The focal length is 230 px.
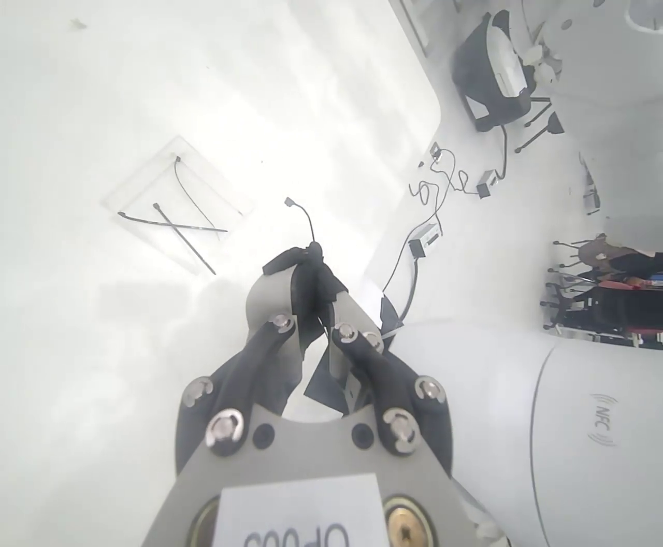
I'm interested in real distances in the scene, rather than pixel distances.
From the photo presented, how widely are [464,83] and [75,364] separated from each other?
8.459 ft

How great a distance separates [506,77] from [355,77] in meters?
2.036

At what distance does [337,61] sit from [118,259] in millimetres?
427

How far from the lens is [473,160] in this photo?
196.8 cm

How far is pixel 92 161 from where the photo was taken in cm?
21.4

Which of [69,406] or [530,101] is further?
[530,101]

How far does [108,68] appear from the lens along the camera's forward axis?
0.222 meters

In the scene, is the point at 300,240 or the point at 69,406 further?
the point at 300,240

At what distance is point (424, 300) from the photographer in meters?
1.616

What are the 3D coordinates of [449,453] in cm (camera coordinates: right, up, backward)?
(3.5, -4.9, -6.2)

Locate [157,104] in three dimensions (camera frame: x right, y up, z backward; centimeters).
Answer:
(-16.9, 17.6, -24.2)

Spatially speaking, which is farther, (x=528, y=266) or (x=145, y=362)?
(x=528, y=266)

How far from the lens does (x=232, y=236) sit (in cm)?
28.0

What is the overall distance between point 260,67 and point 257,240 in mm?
229

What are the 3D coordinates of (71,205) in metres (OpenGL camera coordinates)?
(-0.220, 0.058, -0.205)

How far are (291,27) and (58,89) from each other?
296 millimetres

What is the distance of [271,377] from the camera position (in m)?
0.081

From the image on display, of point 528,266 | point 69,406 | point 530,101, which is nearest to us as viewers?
point 69,406

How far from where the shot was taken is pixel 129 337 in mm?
224

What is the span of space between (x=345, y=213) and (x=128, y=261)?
289 mm

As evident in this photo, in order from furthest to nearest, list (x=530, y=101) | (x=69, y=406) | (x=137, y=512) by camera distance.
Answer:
(x=530, y=101) → (x=137, y=512) → (x=69, y=406)

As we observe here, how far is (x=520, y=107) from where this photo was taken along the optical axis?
1.711 metres

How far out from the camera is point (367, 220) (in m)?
0.405
